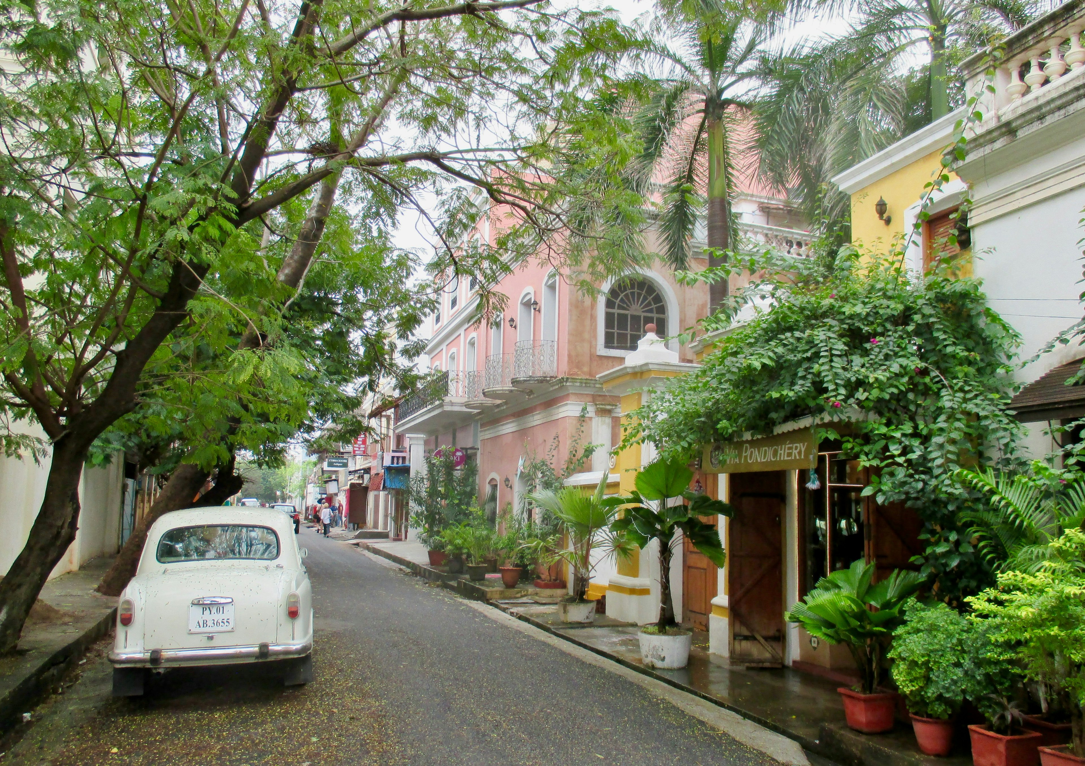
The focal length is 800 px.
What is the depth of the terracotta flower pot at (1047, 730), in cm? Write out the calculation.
Edges: (1022, 725), (1071, 735)
Actual size ≈ 30.8 cm
Size in the image = √((1071 − 1022)² + (735 − 725)²) = 50 px
Distance = focal length × actual size / size in the image = 800 × 30.8 / 50 = 492.8 cm
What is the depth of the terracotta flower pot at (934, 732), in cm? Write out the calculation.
Edges: (913, 727), (953, 727)
Actual size ≈ 27.5 cm
Size in the image = 953 − 913 = 40 px
Distance = focal length × actual size / size in the image = 800 × 27.5 / 40 = 550.0 cm
